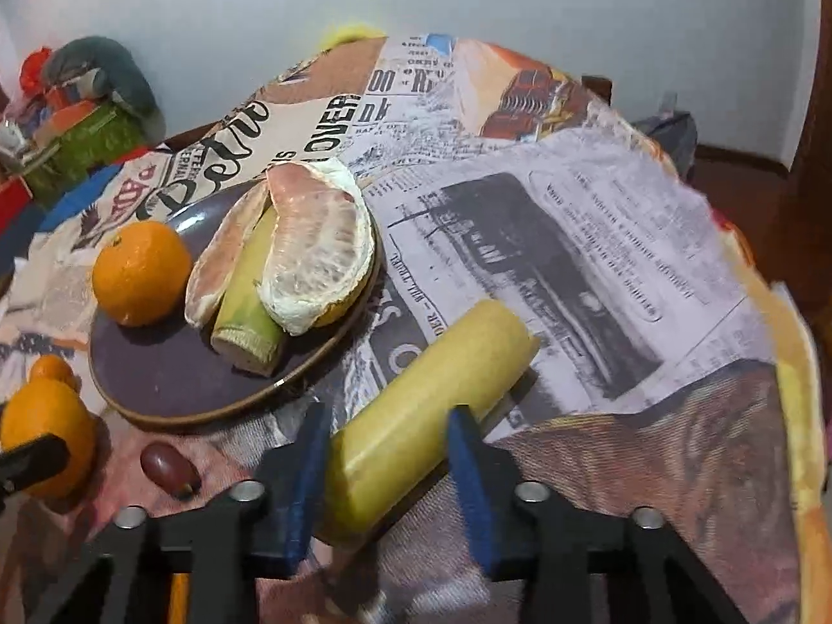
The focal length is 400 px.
Q: If a sheet were pulled sideways across the picture so it covered the large orange @ (141,270) before the peeled pomelo wedge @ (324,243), which side would it come from, left or right?
A: left
Q: If the two objects switched spots, which would shift right in the camera's view, the large orange @ (141,270) or the peeled pomelo wedge?
A: the large orange
